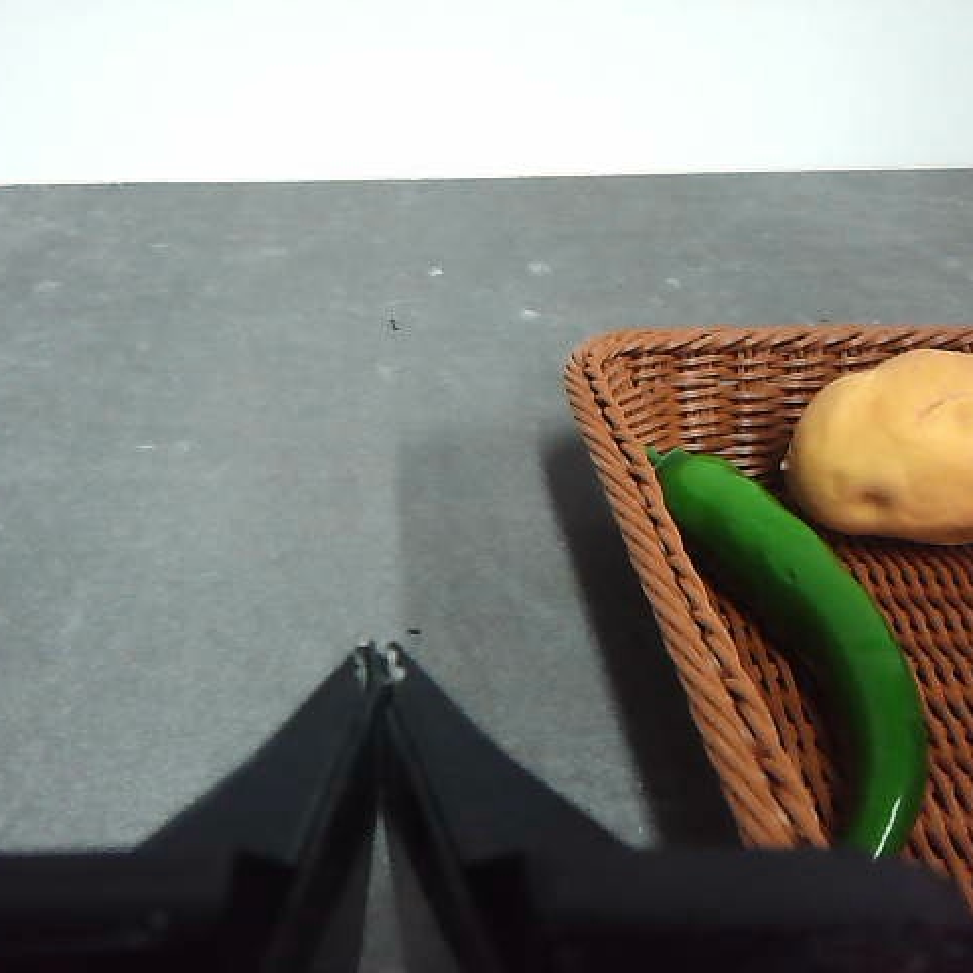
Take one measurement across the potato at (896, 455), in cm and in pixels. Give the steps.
Physical size ≈ 6.0 cm
Edge pixels: (896, 357), (896, 536)
Size in the image = 536 − 357 = 179 px
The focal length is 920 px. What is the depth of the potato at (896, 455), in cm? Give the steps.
Distance from the camera = focal length × physical size / size in the image = 920 × 6.0 / 179 = 30.8 cm
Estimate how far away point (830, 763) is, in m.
0.243
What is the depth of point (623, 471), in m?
0.274
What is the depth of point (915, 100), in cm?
68.0
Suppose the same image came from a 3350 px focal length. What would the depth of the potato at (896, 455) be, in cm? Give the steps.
Distance from the camera = focal length × physical size / size in the image = 3350 × 6.0 / 179 = 112.3 cm
